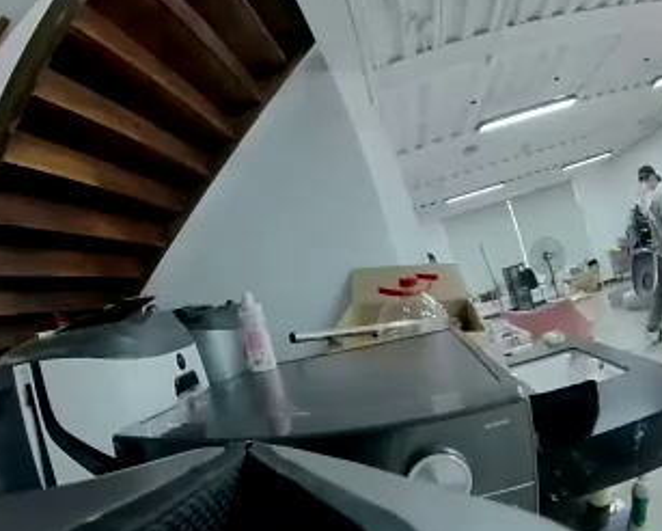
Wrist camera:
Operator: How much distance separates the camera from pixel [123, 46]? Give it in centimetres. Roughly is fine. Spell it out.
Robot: One hundred centimetres
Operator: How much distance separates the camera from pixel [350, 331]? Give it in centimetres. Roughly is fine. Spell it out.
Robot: One hundred eighteen centimetres
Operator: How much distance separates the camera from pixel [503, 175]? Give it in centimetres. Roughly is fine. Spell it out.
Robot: Five hundred twenty centimetres
